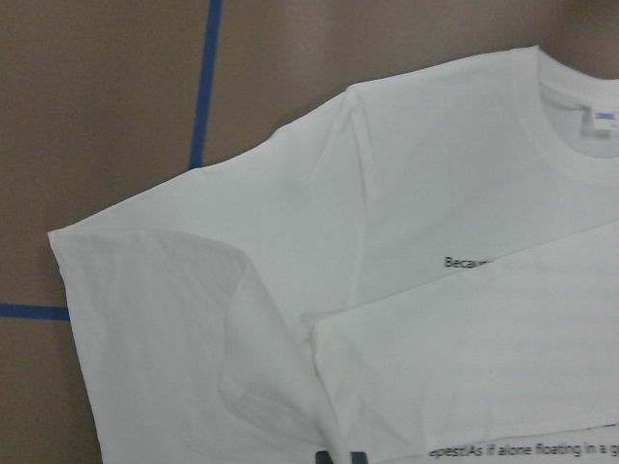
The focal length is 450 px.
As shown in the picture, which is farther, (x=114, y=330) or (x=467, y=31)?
(x=467, y=31)

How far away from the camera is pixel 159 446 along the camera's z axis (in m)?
0.32

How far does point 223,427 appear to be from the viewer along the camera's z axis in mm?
317

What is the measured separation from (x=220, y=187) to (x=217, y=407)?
15.8cm

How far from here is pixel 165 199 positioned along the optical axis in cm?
33.4

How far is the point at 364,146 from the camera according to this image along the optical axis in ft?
1.15

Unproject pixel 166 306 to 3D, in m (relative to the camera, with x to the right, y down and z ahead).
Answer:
(-0.102, 0.054, 0.323)

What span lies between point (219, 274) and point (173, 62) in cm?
16.4

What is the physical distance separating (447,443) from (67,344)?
27.7 centimetres

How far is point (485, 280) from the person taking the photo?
1.124 ft

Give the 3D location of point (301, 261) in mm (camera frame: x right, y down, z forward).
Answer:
(-6, 22, 340)

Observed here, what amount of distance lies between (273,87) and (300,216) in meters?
0.10

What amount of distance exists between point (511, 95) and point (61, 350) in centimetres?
38.9

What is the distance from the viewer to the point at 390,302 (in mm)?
337

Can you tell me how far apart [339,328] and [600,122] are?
0.883ft

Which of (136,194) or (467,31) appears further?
(467,31)

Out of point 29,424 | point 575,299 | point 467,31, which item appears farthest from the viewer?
point 467,31

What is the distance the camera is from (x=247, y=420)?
31.3cm

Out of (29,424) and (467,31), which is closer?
(29,424)

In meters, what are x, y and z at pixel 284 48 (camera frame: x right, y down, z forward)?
(-0.020, -0.142, 0.351)

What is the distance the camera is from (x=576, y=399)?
0.33m

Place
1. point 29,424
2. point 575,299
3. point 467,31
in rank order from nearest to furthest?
point 29,424, point 575,299, point 467,31

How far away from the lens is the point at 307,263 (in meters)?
0.34
